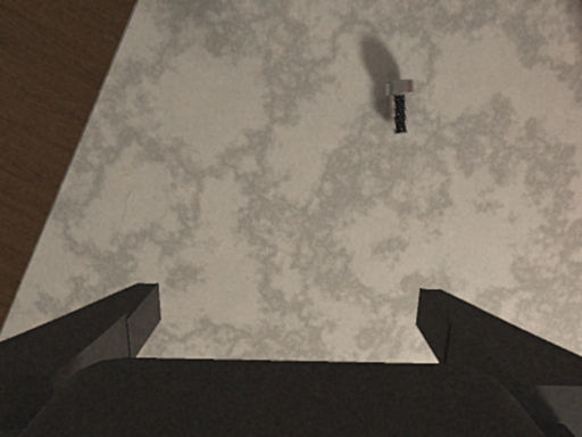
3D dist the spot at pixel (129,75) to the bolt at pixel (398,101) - 6 inches
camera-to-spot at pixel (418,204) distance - 9 inches
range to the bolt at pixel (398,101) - 8 inches
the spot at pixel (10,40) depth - 37 inches
